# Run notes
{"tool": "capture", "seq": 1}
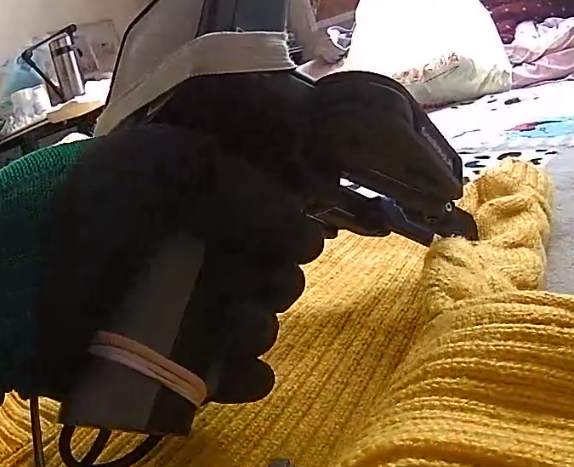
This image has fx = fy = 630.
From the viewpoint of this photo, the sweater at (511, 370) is 13.7 cm away.
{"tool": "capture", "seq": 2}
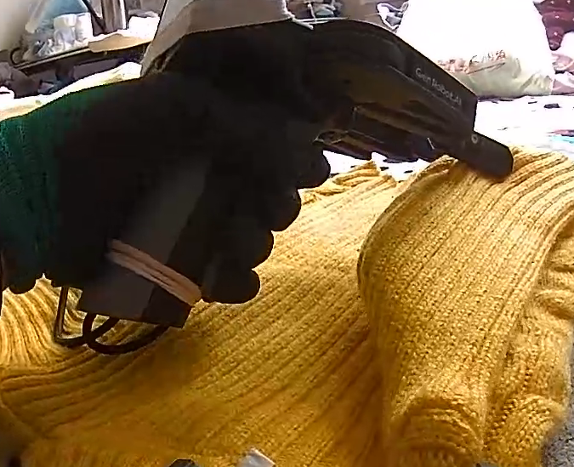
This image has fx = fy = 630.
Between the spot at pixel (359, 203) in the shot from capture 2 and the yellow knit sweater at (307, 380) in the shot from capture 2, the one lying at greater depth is the spot at pixel (359, 203) in the shot from capture 2.
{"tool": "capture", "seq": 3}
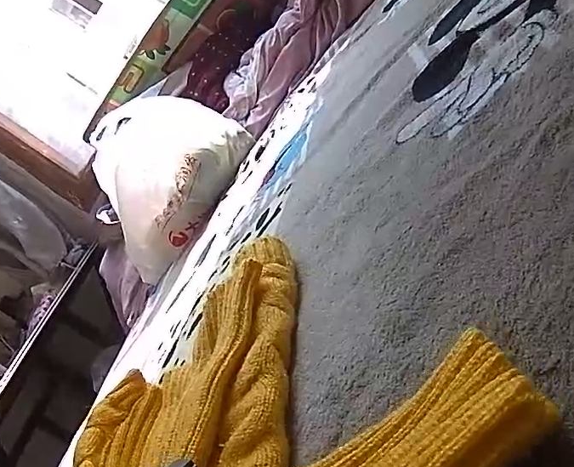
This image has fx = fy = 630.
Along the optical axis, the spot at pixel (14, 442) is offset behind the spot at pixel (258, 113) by 70.4 cm.
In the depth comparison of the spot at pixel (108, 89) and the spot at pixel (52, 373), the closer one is the spot at pixel (108, 89).
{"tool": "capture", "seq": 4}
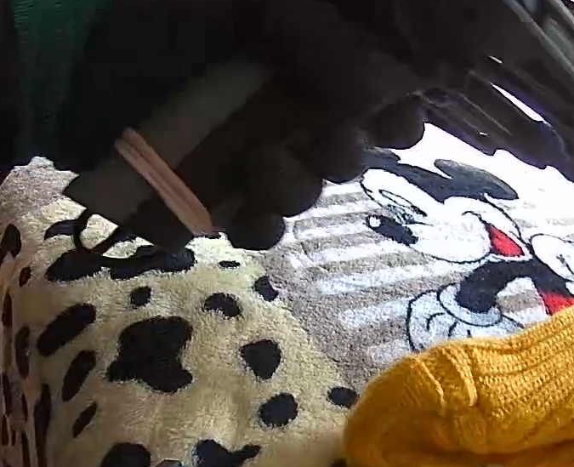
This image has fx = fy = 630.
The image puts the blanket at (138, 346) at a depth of 23.6 cm.
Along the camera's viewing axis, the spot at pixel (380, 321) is 27.2 cm out.
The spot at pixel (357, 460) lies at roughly 19.1 cm from the camera.
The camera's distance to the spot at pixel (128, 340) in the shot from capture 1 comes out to 16.8 cm.
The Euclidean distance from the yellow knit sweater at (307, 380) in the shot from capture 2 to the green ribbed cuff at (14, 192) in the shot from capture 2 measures 12.4 cm.
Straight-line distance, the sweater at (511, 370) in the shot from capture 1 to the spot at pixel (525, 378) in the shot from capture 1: 0.4 cm.
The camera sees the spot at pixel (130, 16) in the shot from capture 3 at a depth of 181.9 cm.
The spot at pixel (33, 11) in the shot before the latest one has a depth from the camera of 183.7 cm.
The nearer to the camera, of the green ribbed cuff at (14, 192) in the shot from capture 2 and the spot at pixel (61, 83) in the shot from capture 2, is the green ribbed cuff at (14, 192) in the shot from capture 2.
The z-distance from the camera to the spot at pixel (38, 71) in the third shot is 192.2 cm.
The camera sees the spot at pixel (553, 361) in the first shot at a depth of 13.7 cm.
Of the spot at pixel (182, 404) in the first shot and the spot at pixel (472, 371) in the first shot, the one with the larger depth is the spot at pixel (182, 404) in the first shot.
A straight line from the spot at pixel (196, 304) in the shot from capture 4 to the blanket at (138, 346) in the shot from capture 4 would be 3.5 cm long.
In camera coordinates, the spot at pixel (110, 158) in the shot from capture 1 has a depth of 17.4 cm.
